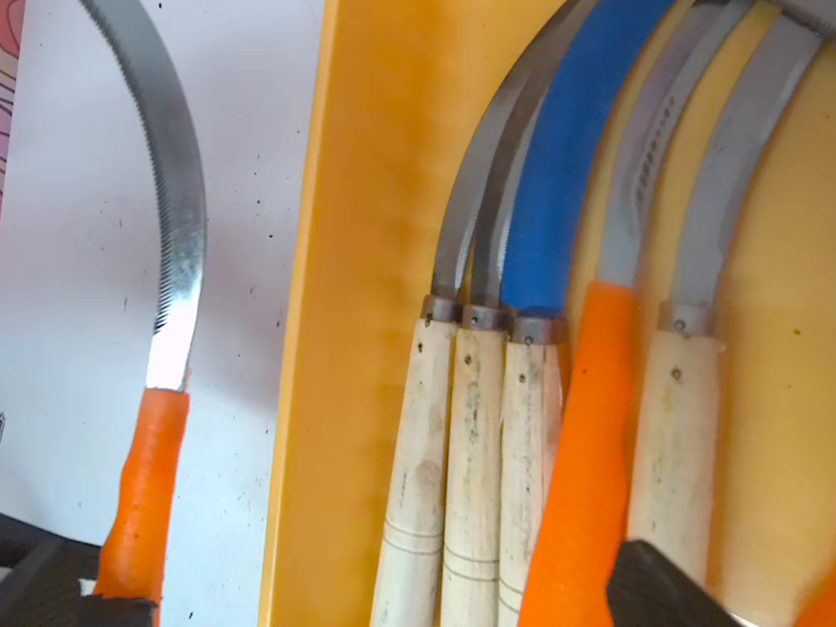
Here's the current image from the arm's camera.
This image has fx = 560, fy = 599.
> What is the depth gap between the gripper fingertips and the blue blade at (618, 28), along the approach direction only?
15.4 cm along the approach axis.
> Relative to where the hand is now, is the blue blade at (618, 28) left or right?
It's right for the blue blade at (618, 28).
